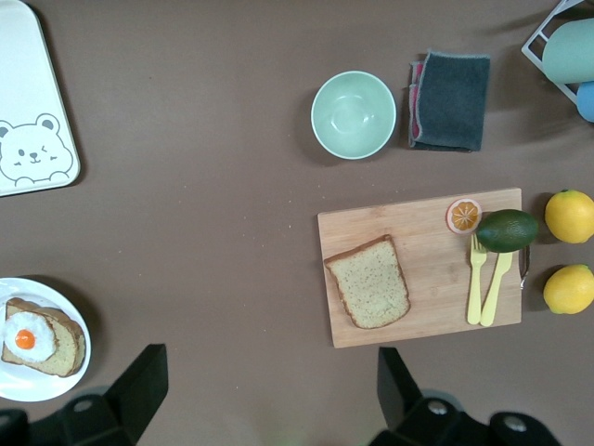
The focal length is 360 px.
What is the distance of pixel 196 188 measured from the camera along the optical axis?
575 mm

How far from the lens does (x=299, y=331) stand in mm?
628

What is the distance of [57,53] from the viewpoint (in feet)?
1.739

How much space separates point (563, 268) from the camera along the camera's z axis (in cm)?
59.0

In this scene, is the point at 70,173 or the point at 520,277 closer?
the point at 70,173

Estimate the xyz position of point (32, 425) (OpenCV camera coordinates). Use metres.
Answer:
(-0.077, 0.058, 0.103)

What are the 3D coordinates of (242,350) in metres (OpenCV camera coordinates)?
(-0.100, 0.223, 0.635)

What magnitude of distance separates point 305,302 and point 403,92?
37.4cm

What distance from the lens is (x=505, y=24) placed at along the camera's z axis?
0.530m

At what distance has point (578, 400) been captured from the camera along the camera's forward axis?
664 mm

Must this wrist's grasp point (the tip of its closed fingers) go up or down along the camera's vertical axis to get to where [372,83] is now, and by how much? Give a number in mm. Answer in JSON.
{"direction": "up", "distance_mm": 258}

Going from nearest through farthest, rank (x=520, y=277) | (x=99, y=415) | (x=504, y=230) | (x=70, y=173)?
(x=99, y=415)
(x=504, y=230)
(x=70, y=173)
(x=520, y=277)

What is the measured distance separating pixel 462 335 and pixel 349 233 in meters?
0.282

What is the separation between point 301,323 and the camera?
62.6 centimetres

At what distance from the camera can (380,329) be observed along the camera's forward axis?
0.617 meters

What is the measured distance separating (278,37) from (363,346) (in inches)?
20.63

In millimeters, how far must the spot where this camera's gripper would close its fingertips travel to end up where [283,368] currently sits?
519

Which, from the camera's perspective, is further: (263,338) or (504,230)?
(263,338)

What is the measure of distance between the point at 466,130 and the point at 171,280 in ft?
1.737

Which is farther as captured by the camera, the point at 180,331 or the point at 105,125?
the point at 180,331

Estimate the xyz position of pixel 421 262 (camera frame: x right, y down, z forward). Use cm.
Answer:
(20.2, 6.3, 59.1)

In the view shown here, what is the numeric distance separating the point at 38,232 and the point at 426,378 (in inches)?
28.21

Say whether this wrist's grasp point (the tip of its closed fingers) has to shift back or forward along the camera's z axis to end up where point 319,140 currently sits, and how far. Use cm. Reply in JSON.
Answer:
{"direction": "forward", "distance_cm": 34.8}

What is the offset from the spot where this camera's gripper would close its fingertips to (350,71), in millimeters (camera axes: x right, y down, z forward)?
(82, -272, 333)

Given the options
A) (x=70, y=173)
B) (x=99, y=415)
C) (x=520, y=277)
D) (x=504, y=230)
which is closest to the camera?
(x=99, y=415)

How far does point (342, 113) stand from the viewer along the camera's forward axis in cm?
54.0

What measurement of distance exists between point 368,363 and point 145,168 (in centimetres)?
50.7
